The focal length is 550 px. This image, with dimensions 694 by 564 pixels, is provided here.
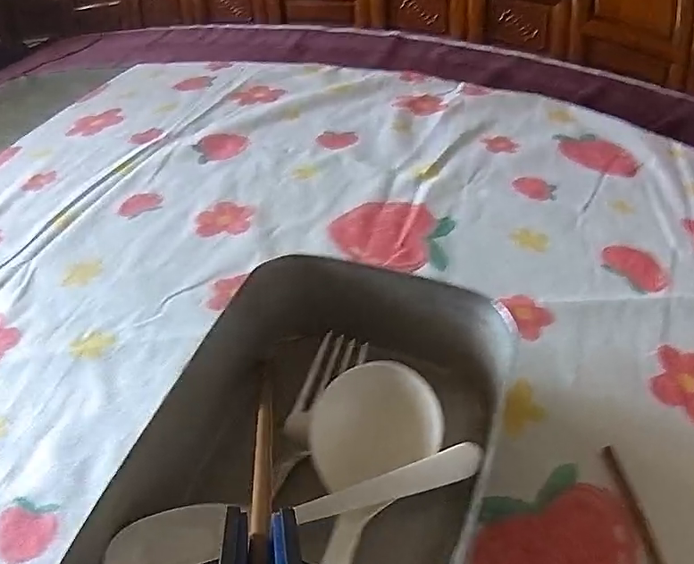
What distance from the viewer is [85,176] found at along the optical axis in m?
0.45

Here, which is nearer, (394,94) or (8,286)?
(8,286)

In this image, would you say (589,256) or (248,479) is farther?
(589,256)

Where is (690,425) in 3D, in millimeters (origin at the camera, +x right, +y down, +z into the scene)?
(187, 64, 247)

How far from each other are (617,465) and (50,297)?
1.142ft

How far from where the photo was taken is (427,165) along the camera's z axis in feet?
1.42

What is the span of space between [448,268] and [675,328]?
15.1 cm

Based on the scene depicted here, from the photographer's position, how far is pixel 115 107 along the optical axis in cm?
57.8

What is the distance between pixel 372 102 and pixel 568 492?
41.8cm

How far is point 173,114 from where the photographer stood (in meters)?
0.54

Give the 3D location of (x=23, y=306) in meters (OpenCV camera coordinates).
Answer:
(-0.213, 0.009, 0.322)

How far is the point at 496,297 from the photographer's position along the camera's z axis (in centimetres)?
31.7

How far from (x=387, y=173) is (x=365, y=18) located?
922mm

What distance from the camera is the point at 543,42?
105.4 centimetres

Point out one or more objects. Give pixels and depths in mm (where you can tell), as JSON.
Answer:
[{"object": "brown chopstick", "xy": [262, 450]}, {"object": "metal tray", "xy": [467, 316], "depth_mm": 241}]

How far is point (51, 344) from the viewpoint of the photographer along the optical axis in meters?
0.29

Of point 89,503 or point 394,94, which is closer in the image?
point 89,503

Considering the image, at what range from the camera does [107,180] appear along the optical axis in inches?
17.39
